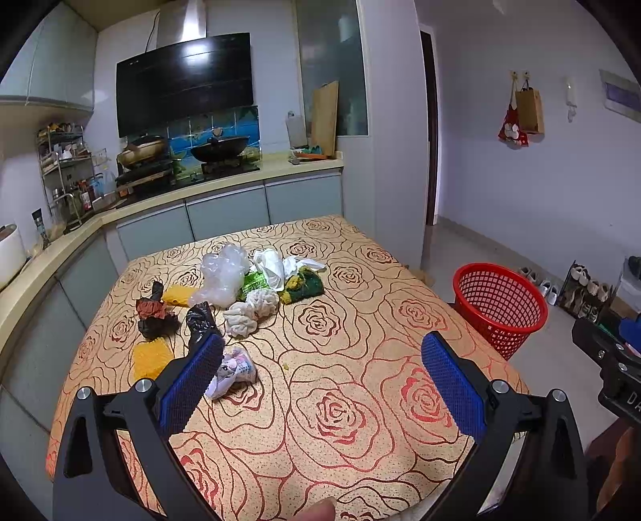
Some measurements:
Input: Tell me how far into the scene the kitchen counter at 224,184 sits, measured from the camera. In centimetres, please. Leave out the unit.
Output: 95.8
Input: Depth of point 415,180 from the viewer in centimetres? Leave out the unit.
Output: 99.6
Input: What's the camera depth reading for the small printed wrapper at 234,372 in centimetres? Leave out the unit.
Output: 22.9
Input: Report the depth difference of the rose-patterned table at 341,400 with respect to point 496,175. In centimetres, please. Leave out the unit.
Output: -130.9
